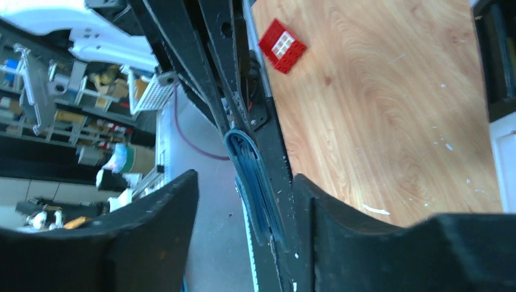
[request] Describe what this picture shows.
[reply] A tilted view past dark gripper fingers shows a bundle of blue cord or bands against a black bar, a wooden tabletop with a small red object, and a cluttered room in the background.
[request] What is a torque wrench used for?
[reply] It is used to tighten a bolt or nut to a specific amount of turning force.
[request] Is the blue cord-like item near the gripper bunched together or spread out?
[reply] It is bunched together in a narrow loop.
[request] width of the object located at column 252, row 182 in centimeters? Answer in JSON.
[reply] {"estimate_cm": 1.8}
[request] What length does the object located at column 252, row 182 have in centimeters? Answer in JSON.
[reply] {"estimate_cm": 6.7}
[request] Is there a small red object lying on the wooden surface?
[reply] Yes, there is.
